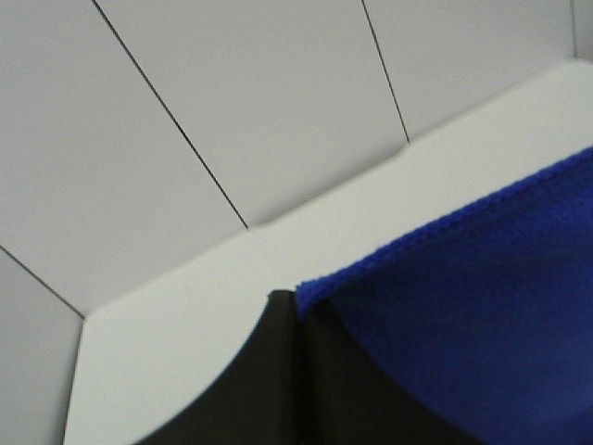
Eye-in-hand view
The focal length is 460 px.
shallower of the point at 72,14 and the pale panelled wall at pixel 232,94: the point at 72,14
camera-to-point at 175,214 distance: 0.899 m
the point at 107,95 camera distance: 0.747 m
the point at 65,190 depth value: 0.809 m
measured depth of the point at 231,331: 0.756 m
